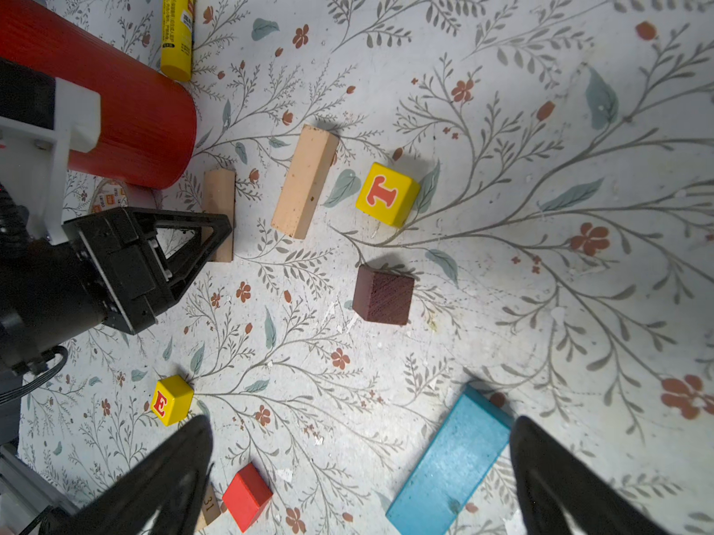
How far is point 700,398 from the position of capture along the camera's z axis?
5.16 inches

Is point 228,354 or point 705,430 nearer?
point 705,430

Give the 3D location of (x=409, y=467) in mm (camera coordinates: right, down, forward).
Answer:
(33, 118, 192)

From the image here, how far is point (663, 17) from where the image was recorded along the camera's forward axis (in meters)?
0.138

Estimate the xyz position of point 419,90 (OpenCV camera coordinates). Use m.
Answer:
(0.041, -0.108, 0.192)

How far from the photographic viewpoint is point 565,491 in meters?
0.074

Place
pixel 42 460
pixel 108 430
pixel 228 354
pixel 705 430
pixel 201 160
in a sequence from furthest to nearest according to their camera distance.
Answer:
pixel 42 460 > pixel 108 430 > pixel 201 160 > pixel 228 354 > pixel 705 430

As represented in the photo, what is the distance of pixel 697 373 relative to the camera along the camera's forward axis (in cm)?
13.1

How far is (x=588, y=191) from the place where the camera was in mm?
150

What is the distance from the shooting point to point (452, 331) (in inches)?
7.12

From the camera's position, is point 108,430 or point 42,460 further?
point 42,460

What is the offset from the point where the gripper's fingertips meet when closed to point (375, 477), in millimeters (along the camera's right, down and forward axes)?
(12, 82, 107)

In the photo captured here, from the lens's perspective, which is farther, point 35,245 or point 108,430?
point 108,430

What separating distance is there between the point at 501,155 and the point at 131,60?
1.010 feet

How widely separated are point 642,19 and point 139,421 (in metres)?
0.493

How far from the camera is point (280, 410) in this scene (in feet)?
0.786

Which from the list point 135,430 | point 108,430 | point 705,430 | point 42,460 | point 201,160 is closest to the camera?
point 705,430

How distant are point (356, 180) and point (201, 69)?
211 mm

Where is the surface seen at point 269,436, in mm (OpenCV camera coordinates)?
(-70, 126, 244)

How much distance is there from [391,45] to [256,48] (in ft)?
0.426

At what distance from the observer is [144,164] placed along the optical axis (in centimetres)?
27.5

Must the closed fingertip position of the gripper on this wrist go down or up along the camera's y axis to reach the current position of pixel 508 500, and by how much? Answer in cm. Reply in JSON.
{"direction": "down", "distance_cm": 7.1}

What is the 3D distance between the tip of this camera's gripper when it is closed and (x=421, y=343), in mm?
102

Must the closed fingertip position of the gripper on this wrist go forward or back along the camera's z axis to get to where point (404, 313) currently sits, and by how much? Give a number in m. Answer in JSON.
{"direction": "forward", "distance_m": 0.097}

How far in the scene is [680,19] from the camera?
135 mm

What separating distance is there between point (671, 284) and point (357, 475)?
20.4 centimetres

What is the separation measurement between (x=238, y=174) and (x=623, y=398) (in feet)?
0.974
